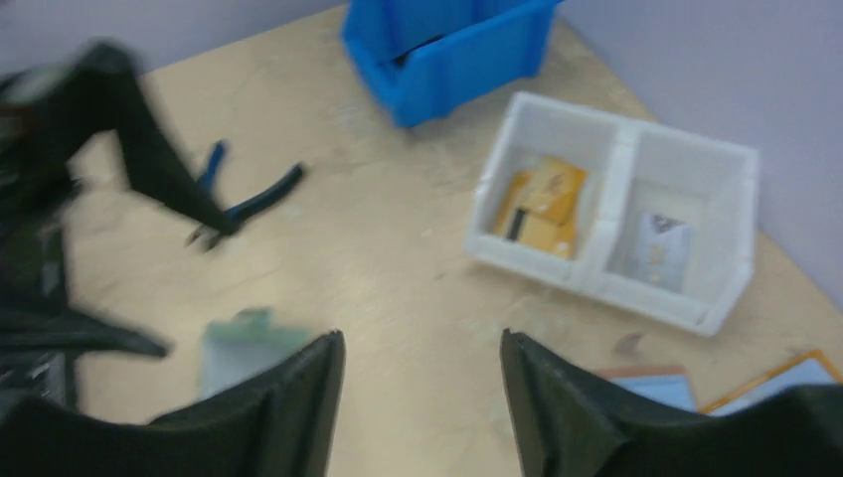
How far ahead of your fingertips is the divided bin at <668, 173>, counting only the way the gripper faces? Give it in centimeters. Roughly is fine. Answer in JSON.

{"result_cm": 31}

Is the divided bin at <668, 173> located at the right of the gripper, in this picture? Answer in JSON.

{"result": true}

